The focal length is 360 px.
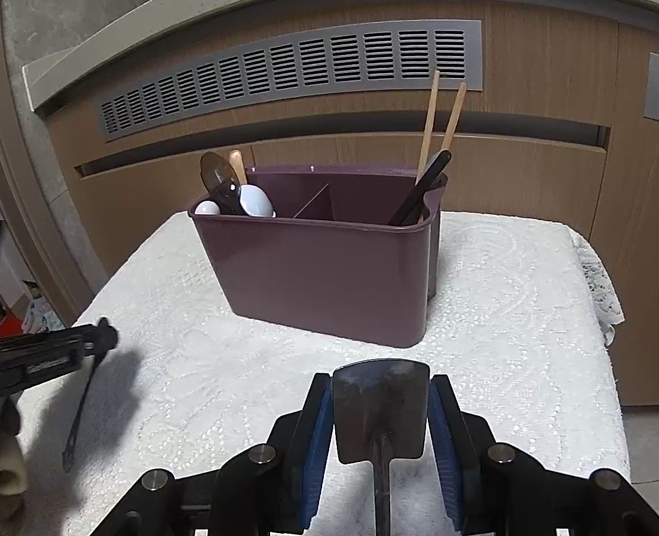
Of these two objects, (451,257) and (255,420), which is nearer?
(255,420)

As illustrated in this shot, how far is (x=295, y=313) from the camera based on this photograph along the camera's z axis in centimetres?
28.5

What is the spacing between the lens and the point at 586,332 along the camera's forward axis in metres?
0.23

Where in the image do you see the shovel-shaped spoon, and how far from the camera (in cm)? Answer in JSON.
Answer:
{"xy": [381, 415], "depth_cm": 10.4}

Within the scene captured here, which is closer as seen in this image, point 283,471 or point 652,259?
point 283,471

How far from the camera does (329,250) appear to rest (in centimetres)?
23.0

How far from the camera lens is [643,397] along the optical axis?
490 mm

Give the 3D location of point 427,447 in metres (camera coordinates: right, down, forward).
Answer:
(0.056, 0.107, 0.193)

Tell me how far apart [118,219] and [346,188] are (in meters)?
0.56

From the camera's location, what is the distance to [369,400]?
104mm

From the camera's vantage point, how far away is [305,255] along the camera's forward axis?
0.24 meters

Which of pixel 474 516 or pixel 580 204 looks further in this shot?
pixel 580 204

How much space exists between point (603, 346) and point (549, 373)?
6.1 cm

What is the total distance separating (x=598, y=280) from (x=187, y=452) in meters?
0.46

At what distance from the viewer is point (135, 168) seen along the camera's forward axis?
541mm

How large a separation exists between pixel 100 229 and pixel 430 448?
2.488 feet

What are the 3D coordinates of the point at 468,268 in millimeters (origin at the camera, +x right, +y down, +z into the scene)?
(130, -1, 324)

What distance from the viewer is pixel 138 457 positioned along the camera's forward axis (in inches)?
8.48
